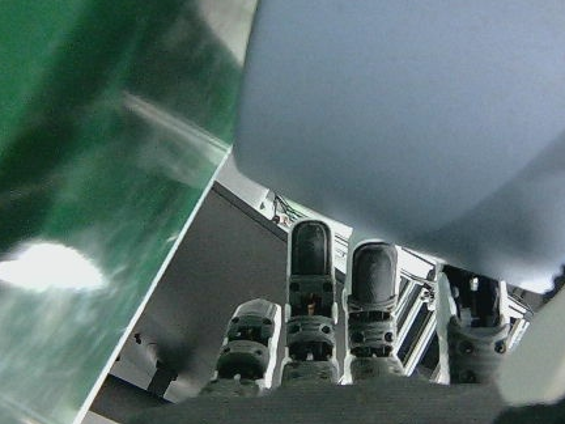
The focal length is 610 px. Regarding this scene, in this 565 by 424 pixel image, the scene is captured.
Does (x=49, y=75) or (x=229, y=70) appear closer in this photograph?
(x=49, y=75)

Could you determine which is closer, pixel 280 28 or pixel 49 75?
pixel 49 75

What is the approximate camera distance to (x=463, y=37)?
4.56 inches

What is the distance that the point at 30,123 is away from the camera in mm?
98

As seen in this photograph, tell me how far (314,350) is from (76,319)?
0.254 feet

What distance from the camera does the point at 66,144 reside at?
114mm

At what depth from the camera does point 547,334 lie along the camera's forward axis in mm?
79

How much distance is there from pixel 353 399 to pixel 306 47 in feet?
0.229

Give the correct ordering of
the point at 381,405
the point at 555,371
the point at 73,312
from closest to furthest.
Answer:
the point at 555,371 < the point at 381,405 < the point at 73,312

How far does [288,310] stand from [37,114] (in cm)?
14.1

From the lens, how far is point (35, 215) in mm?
117

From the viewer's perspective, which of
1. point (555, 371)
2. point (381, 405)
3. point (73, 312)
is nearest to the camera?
point (555, 371)

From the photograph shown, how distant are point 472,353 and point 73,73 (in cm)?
12.5

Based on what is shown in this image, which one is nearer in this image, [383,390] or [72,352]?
[383,390]

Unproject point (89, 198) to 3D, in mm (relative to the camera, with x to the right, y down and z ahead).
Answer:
(-43, -3, 139)

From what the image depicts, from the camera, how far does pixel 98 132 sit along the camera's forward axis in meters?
0.126

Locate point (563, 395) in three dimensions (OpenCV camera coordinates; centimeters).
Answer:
(3.6, 2.4, 7.5)

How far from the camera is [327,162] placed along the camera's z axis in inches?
5.30

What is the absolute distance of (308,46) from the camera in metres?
0.125

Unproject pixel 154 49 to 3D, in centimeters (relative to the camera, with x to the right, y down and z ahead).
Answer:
(-2.7, -3.4, 13.1)

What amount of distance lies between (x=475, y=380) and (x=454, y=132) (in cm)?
8.3

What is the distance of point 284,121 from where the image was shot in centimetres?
13.3
